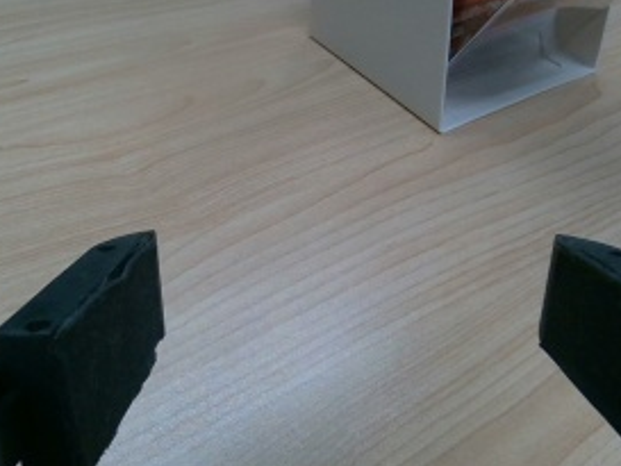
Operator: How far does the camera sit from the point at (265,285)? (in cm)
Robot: Around 18.7 cm
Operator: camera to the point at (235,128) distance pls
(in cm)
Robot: Around 25.3 cm
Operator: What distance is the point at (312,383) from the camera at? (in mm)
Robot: Around 162 mm
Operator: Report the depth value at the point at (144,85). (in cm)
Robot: Around 27.5 cm
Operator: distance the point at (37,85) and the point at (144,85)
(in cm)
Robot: Around 5.8 cm
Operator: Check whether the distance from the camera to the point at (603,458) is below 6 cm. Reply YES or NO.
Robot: NO
